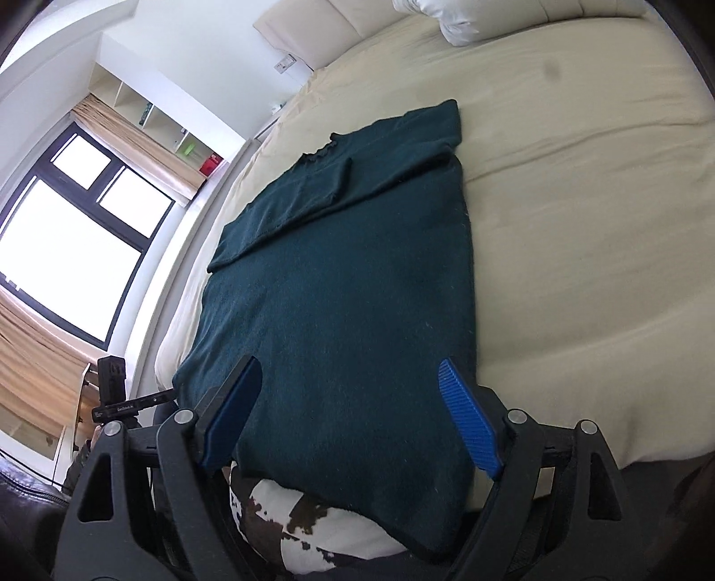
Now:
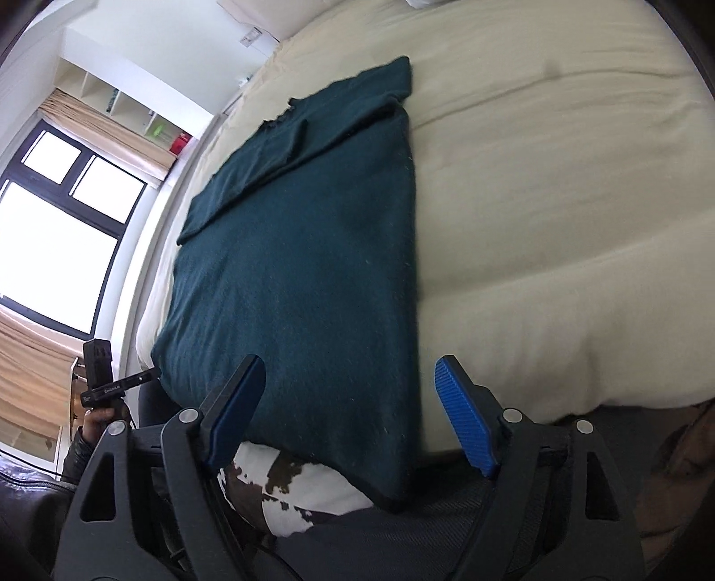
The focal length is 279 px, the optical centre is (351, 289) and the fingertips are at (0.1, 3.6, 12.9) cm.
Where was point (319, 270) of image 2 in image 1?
[372, 326]
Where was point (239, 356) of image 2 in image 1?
[277, 402]
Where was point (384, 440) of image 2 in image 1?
[434, 499]
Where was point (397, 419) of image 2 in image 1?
[451, 482]
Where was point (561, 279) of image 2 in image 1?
[611, 347]
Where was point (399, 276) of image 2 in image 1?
[462, 344]
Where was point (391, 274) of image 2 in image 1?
[453, 340]
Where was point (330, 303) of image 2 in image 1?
[385, 363]
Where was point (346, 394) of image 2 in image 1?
[398, 454]
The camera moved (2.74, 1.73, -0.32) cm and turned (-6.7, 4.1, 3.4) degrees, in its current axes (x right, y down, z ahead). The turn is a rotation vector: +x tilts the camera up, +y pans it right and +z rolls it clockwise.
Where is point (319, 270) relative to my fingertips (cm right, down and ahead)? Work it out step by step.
Same point in image 1: (372, 326)
Lens distortion: small
Without the rotation = (372, 326) rotated by (6.7, -4.1, -3.4) degrees = (353, 292)
Shift in x = 353 - 319 = 34 px
Pixels from centre = 353 - 351 = 2 px
Depth = (focal length * move right - pixels from centre * move ahead) / shift = (279 * 2.74 - 2 * (-0.32)) / 34 = (764.46 - (-0.64)) / 34 = 765.1 / 34 = 22.5 cm
Right of the camera = (x - centre x) * depth / focal length = (319 - 351) * 22.5 / 279 = -2.6 cm
Down from the camera = (y - centre y) * depth / focal length = (270 - 289) * 22.5 / 279 = -1.5 cm
Offset = (right, down, depth) - fingertips = (-2.6, -1.5, 22.5) - (0.1, 3.6, 12.9) = (-2.7, -5.1, 9.6) cm
Would the fingertips close on that exact spot? no
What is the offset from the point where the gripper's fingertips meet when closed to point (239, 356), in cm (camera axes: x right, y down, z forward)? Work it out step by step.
Same point in image 1: (277, 402)
Lens distortion: too large to triangulate
Estimated depth ≈ 25.2 cm
Right of the camera ≈ -11.0 cm
Down from the camera ≈ 6.6 cm
Offset = (right, down, depth) - fingertips = (-11.0, 6.6, 25.2) - (0.1, 3.6, 12.9) = (-11.1, 3.0, 12.3) cm
Would the fingertips close on that exact spot? no
